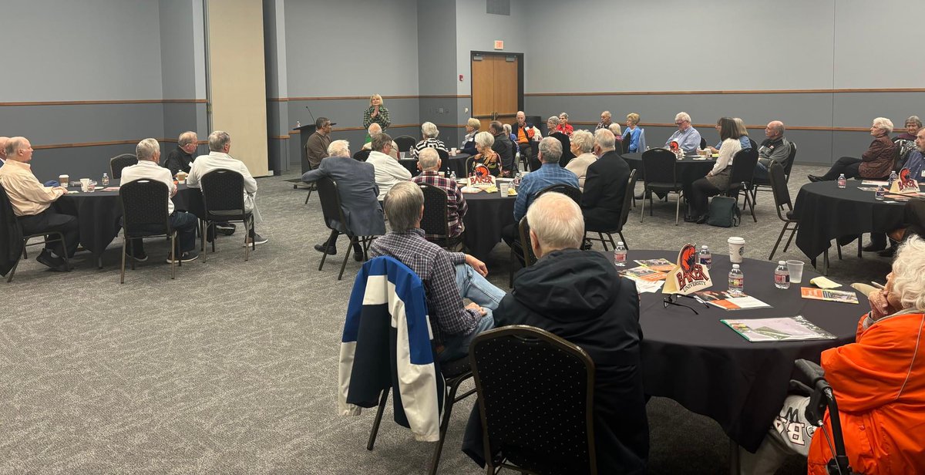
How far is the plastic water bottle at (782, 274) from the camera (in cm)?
353.7
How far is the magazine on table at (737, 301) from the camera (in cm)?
332.8
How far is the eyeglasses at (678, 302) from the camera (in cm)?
329.3
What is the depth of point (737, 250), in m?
3.822
